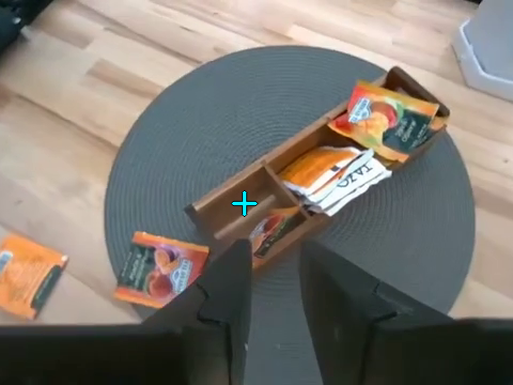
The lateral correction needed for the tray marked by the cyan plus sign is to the left.
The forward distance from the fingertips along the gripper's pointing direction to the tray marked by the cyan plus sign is 212 millimeters.
